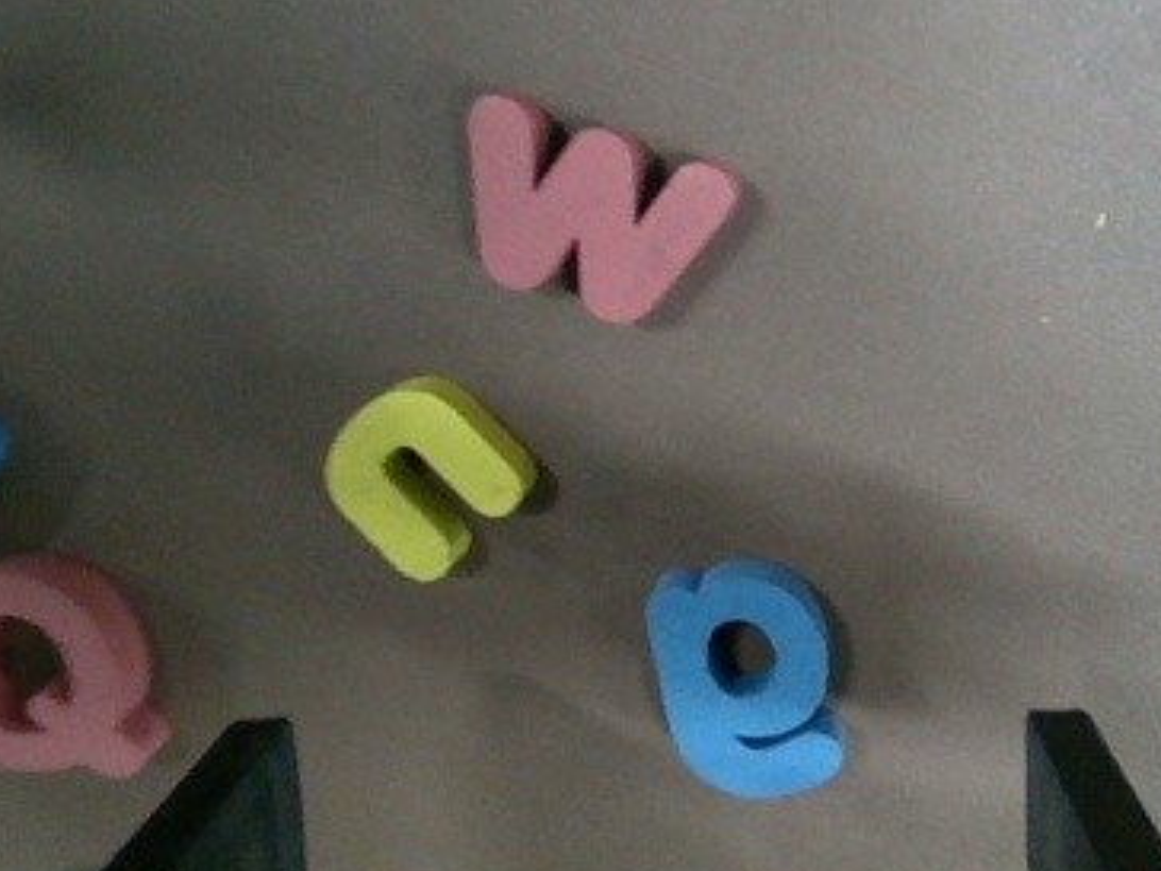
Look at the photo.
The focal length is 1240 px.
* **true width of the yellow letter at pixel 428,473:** 1.0 in.
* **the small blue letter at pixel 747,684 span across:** 1.0 in.
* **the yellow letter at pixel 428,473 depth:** 7.0 in.
